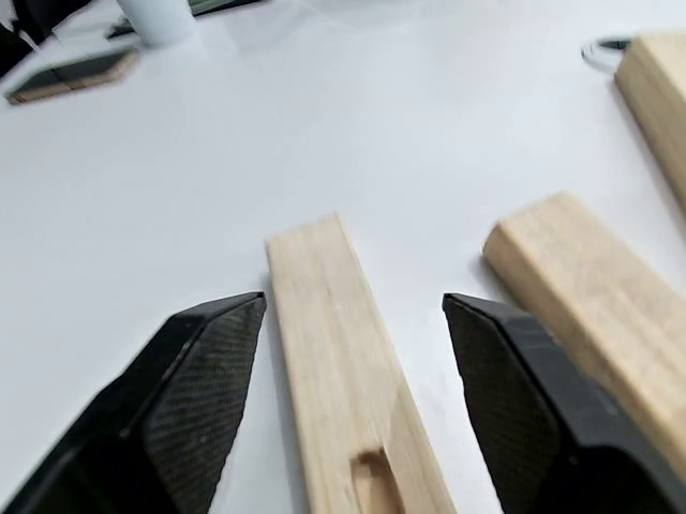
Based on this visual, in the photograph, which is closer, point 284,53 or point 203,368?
point 203,368

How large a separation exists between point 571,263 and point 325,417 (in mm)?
99

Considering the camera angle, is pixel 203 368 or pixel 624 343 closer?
pixel 203 368

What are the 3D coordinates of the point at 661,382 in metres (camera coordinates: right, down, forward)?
(0.086, 0.028, 0.088)

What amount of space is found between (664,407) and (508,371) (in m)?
0.060

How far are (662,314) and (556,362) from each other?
0.237ft

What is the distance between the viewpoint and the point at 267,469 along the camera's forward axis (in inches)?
4.21

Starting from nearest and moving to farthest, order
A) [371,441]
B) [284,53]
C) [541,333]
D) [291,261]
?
[541,333], [371,441], [291,261], [284,53]

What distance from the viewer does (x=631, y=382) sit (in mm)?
90

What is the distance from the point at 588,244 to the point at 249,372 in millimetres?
122

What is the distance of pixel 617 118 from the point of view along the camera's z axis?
0.598 feet

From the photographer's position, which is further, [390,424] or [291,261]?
[291,261]

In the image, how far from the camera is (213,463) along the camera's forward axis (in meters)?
0.068

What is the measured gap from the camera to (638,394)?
0.088 m

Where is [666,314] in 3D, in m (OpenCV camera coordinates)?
(0.097, 0.010, 0.099)

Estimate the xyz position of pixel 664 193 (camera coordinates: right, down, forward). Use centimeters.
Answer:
(14.3, -4.0, 14.7)

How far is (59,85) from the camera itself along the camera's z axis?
1.136ft

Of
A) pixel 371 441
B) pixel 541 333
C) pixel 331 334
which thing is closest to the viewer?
pixel 541 333

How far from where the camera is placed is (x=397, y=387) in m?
0.104

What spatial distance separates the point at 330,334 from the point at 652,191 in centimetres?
16.2

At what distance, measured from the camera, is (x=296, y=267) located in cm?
14.1

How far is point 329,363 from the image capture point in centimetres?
11.3
